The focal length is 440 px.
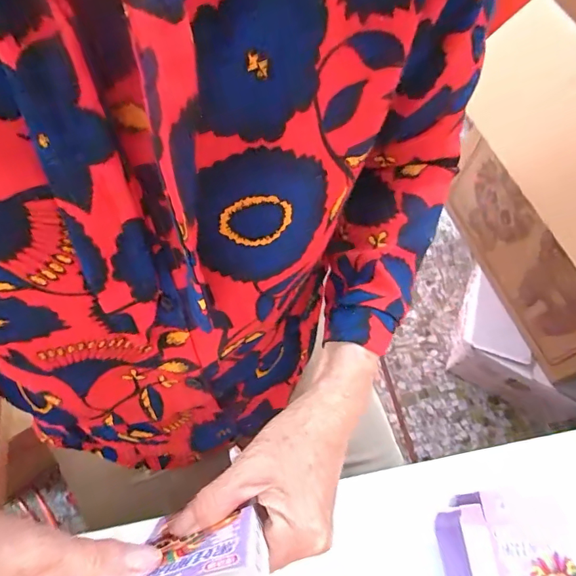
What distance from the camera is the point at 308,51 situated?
18.2 cm

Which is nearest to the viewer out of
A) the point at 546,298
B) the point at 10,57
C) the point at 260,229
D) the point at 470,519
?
the point at 10,57

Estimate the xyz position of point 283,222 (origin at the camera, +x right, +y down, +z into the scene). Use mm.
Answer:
(-3, -32, 227)

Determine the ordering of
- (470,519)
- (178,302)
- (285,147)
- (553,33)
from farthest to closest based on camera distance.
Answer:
(553,33) → (470,519) → (178,302) → (285,147)

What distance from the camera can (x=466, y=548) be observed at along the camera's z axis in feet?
1.043

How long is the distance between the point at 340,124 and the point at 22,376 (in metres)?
0.231

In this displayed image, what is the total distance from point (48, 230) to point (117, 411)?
0.158 metres

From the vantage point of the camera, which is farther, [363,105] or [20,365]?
[20,365]

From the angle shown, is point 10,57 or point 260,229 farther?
point 260,229

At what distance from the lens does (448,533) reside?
33.8 centimetres

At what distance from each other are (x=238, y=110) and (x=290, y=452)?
176 mm

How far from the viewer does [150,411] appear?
317 millimetres

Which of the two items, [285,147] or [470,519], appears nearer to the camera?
[285,147]

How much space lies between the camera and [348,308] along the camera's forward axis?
0.982ft

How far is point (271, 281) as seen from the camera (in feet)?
0.847

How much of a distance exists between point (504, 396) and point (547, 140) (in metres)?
0.641

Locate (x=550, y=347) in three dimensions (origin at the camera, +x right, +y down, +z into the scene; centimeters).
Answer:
(52.7, 12.6, 91.8)

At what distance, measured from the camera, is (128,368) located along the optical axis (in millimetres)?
293

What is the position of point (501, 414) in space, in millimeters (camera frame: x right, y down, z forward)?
(501, 306, 1048)

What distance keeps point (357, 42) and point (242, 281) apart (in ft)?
0.413

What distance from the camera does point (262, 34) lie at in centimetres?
16.9

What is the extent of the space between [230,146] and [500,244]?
2.975 ft

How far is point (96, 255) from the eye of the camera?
0.713 feet
